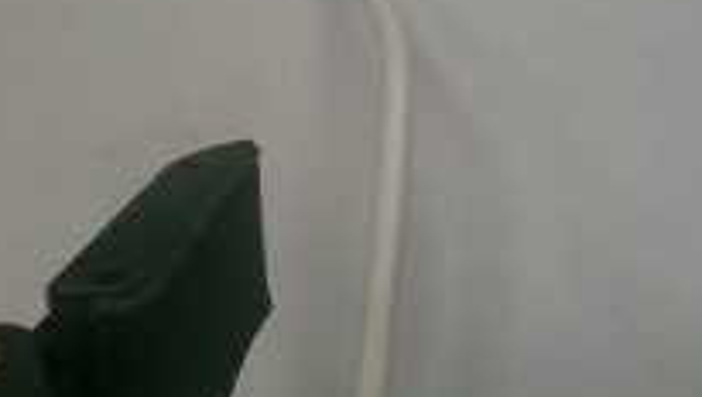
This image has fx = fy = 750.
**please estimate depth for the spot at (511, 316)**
approx. 171 mm

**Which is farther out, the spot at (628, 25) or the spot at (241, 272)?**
the spot at (628, 25)

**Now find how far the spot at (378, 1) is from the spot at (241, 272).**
approx. 159 mm

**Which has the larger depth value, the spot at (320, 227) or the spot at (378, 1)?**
the spot at (378, 1)

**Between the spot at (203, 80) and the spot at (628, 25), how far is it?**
approx. 135 mm

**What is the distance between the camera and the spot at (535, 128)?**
approx. 206 mm

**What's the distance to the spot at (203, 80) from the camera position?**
approx. 231 mm

